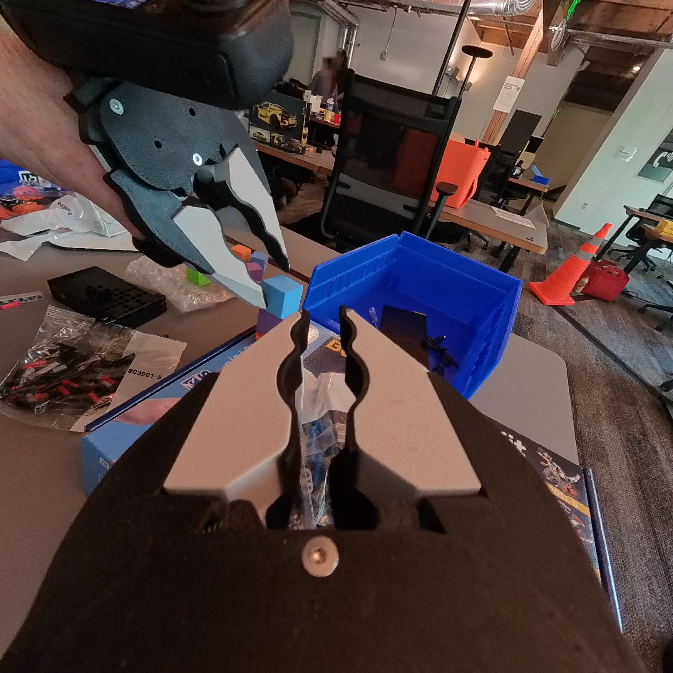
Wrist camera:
depth from camera for the cube seen at (283,293)
25.0 cm
Estimate how far from the lens pixel (657,387) is.
213.2 cm
What distance separates pixel (535,246) from the cube seen at (283,293)?
155.2 cm
